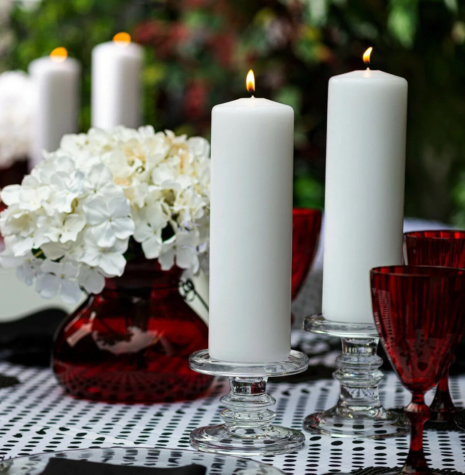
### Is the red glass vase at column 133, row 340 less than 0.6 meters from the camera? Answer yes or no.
No.

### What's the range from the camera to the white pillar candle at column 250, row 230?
1.091 meters.

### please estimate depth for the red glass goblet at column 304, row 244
1.312 meters.

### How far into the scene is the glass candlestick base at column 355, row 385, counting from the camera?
1.197 meters.

